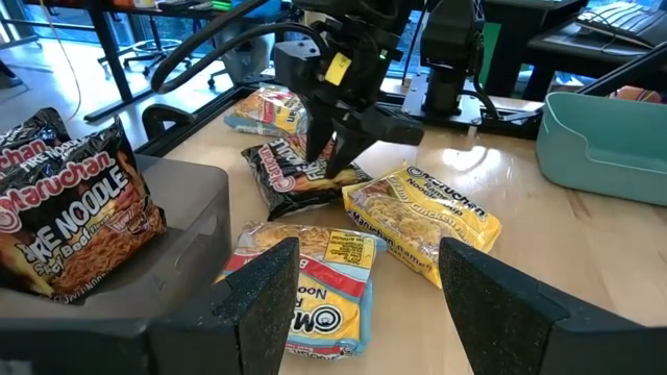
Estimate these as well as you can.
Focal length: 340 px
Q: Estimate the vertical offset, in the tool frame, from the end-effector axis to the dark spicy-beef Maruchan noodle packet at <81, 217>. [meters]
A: down 0.050 metres
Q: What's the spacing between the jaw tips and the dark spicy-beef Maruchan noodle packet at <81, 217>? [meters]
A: approximately 0.249 metres
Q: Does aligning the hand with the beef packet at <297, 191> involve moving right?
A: no
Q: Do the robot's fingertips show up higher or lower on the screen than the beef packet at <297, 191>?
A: lower
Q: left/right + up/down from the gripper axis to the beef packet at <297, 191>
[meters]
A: left 0.053 metres / down 0.070 metres
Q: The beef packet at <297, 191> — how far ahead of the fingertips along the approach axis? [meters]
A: approximately 0.247 metres
